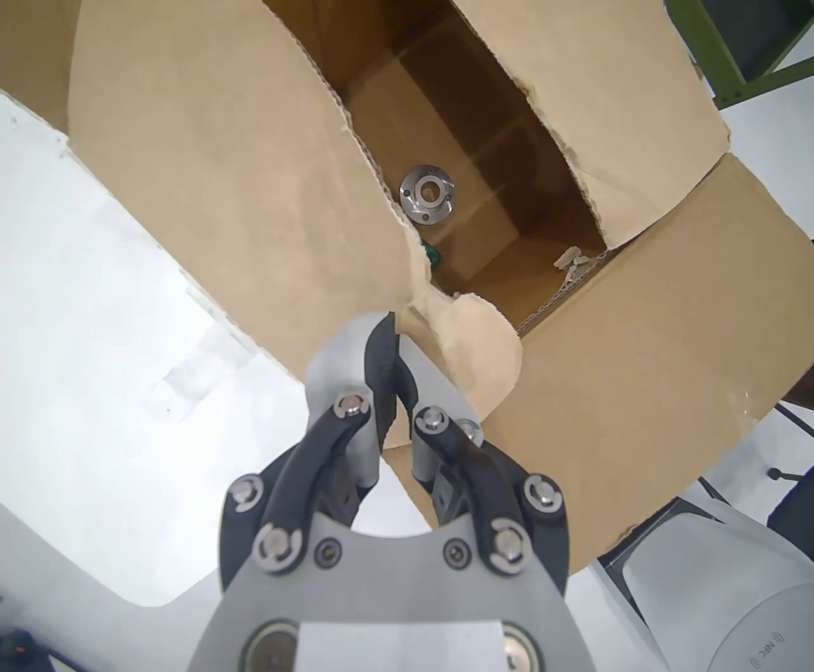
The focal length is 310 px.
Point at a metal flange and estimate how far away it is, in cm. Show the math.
Pixel: (427, 193)
Edges: (426, 165), (426, 225)
Span in pixels = 225 - 165 = 60 px
Physical span: about 5.8 cm
Depth = focal length * physical span / span in pixels = 310 * 5.8 / 60 = 30.0 cm
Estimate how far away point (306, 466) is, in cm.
7.6
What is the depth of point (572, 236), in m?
0.222
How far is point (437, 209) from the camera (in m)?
0.303
